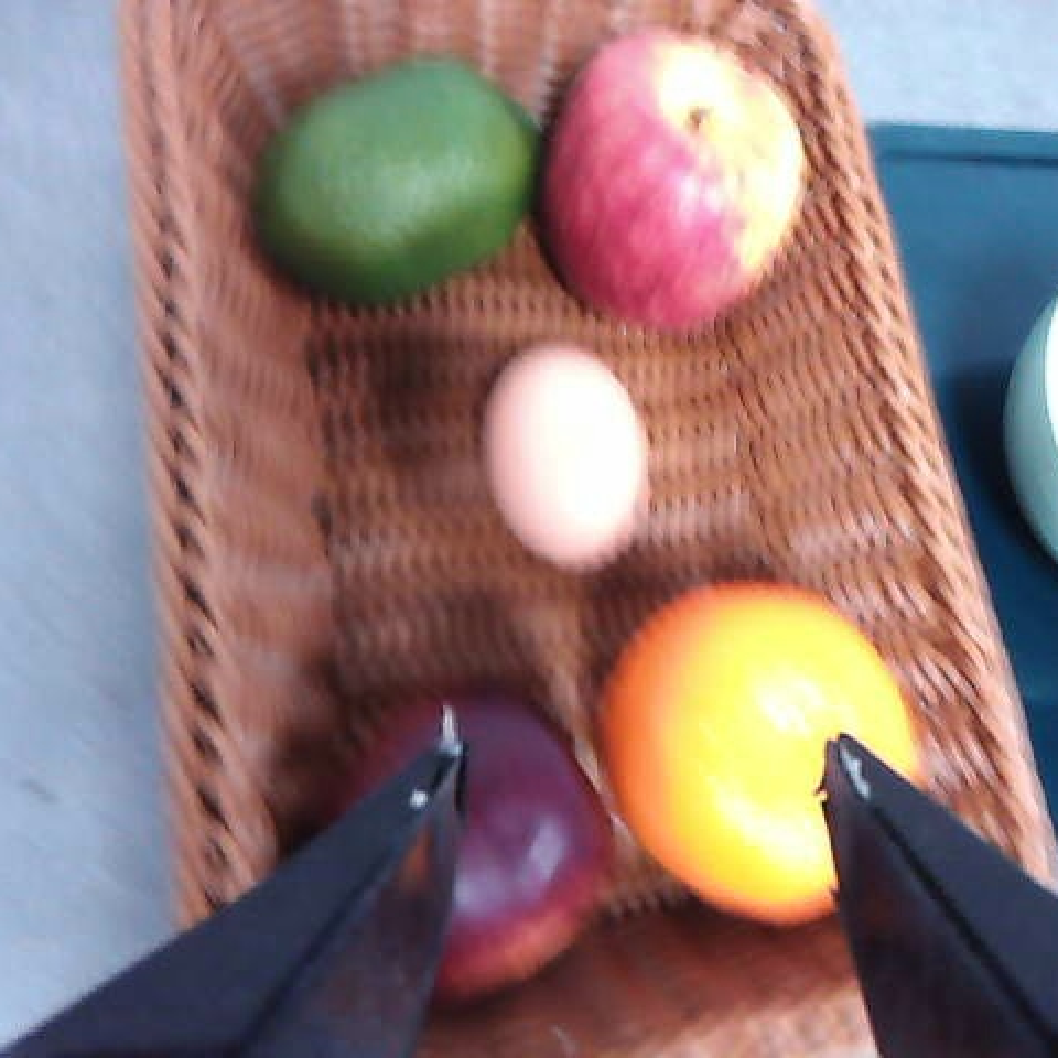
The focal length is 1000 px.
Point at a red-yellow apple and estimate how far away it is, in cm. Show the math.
Position in the image: (673, 179)
Opposite edges: (605, 312), (734, 54)
Size in pixels = √((734 - 605)² + (312 - 54)²) = 288 px
Physical size ≈ 7.9 cm
Distance from the camera = focal length × physical size / size in pixels = 1000 × 7.9 / 288 = 27.4 cm
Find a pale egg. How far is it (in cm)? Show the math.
Position in the image: (565, 457)
Opposite edges: (565, 347), (565, 567)
Size in pixels = 567 - 347 = 220 px
Physical size ≈ 6.0 cm
Distance from the camera = focal length × physical size / size in pixels = 1000 × 6.0 / 220 = 27.3 cm
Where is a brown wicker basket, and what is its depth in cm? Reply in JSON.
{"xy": [212, 441], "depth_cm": 22.1}
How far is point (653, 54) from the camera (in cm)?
26.7
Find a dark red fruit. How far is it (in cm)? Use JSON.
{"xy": [508, 838], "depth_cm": 20.7}
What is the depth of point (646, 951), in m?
0.248
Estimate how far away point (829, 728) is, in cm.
23.4
